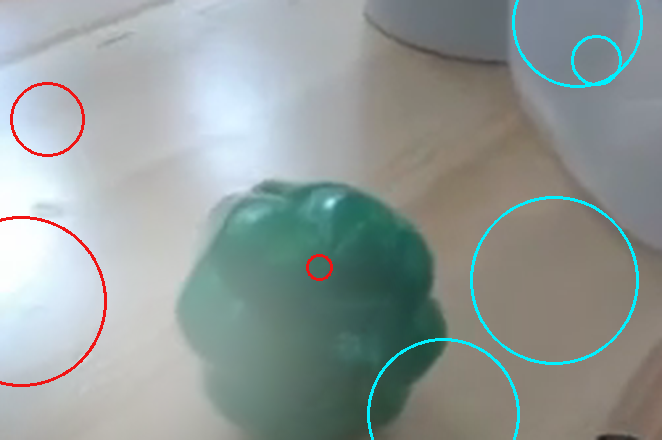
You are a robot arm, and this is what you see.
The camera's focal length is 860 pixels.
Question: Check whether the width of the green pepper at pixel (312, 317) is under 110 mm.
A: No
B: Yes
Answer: B

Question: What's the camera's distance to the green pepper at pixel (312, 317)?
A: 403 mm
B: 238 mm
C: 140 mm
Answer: C

